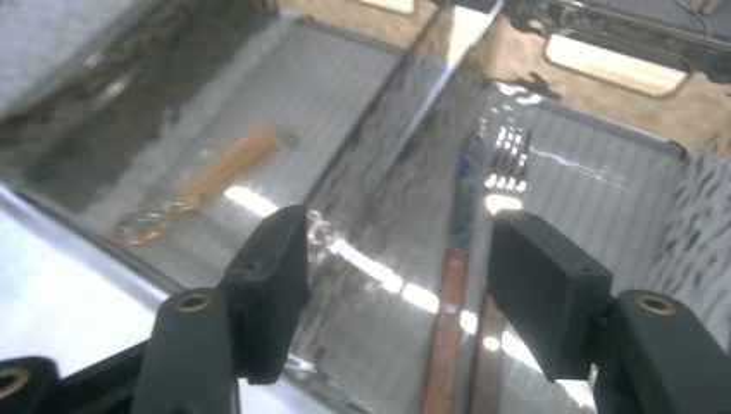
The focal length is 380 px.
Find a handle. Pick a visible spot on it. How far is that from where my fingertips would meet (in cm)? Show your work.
Where the fingertips would meet: pixel (394, 229), depth ≈ 11.2 cm
Handle: pixel (254, 144), depth ≈ 27.6 cm
Ahead = object depth − fingertip depth = 27.6 − 11.2 = 16.4 cm
Right of the fingertips ≈ -9.0 cm
Down from the fingertips ≈ -5.3 cm
Distance = √(ahead² + right² + down²) = √(16.4² + (-9.0)² + (-5.3)²) = 19.4 cm
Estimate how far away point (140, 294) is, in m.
0.25
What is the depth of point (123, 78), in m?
0.23
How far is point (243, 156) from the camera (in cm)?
27.6
